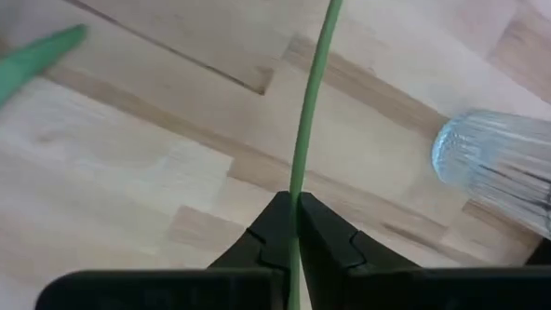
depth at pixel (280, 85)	202 millimeters
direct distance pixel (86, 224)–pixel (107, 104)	88 millimeters
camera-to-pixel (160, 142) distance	199 millimeters
